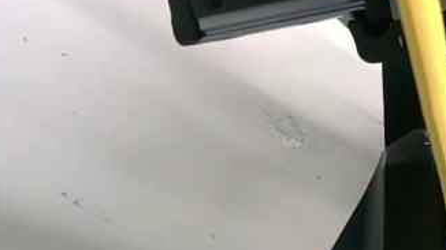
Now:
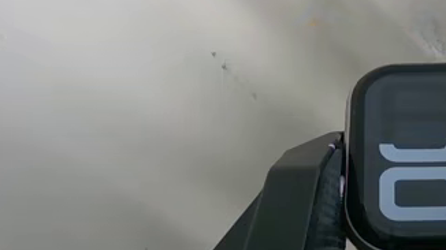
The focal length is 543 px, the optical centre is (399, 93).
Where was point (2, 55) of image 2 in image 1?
out of view
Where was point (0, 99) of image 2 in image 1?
out of view
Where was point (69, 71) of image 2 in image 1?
out of view
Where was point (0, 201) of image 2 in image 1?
out of view
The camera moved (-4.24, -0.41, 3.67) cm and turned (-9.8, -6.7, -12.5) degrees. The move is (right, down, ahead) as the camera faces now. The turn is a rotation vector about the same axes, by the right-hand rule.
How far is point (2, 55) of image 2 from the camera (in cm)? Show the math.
In image 1: out of view, so can't triangulate
Depth by eye ~ 10.9 cm
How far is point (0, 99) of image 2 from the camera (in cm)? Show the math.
In image 1: out of view, so can't triangulate
Depth by eye ~ 10.6 cm
